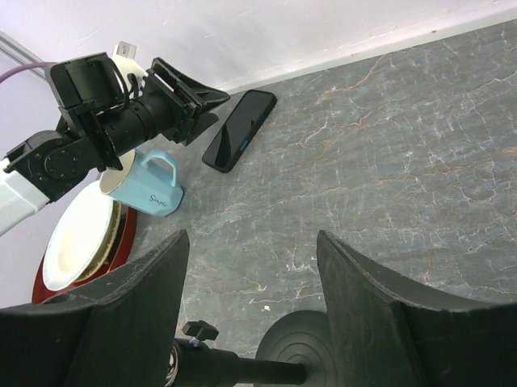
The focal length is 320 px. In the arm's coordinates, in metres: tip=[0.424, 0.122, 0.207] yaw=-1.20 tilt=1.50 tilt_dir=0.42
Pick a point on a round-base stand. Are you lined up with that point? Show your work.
Round-base stand: pixel (300, 359)
Spot straight below the gripper: (373, 320)
Offset right in the image ≈ -0.068 m
Offset up in the image ≈ -0.027 m
Image right, in the arm's axes = (cos(yaw), sin(yaw)) = (cos(-1.20), sin(-1.20)) = (0.362, -0.932)
Image up, in the arm's axes = (-sin(yaw), cos(yaw)) = (0.932, 0.362)
Move = offset right × image right + offset up × image up = -0.068 × (0.362, -0.932) + (-0.027) × (0.932, 0.362) = (-0.050, 0.054) m
Target = tip + move = (0.424, 0.122) + (-0.050, 0.054) = (0.374, 0.176) m
Length of the move = √((-0.050)² + 0.054²) = 0.074 m
Lined up (within 0.02 m)? 0.074 ≥ 0.02, so no
